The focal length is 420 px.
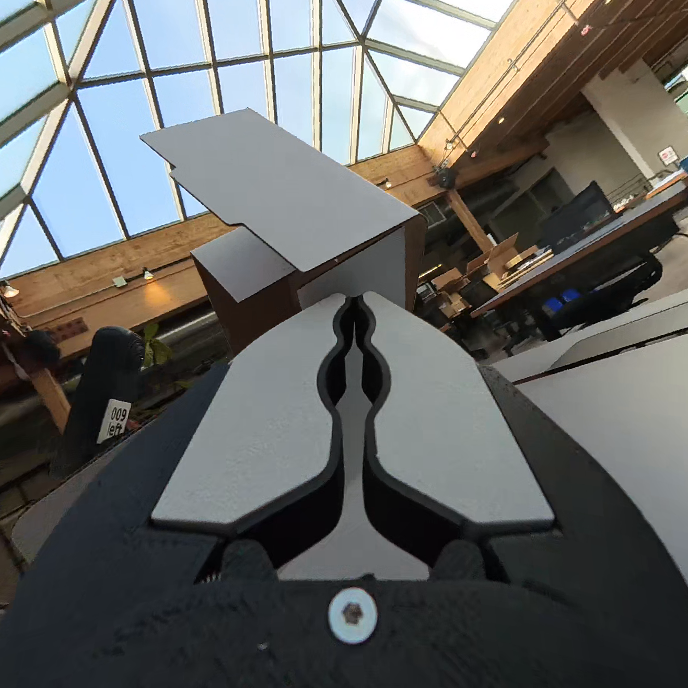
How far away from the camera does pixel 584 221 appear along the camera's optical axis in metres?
2.504

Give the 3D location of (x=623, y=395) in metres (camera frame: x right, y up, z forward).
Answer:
(0.244, -0.043, 0.364)

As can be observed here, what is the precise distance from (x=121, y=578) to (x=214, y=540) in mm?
12

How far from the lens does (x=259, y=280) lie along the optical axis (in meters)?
0.189

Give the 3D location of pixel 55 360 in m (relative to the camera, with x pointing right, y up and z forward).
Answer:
(-3.296, -0.159, 4.911)

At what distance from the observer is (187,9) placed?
4677 mm

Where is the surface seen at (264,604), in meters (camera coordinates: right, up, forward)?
(-0.010, -0.031, 0.053)

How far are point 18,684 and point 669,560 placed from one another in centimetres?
8.4

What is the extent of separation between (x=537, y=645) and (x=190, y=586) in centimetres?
4.2

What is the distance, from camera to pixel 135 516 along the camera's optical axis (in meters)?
0.067

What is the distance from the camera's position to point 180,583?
0.193 ft

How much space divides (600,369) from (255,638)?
0.496m

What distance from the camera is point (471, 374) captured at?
9.2cm

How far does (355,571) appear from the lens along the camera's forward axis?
0.366 metres

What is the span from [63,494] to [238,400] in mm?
204

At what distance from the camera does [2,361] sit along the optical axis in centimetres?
492.3

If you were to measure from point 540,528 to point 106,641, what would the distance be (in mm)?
59

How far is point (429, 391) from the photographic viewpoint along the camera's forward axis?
88 millimetres
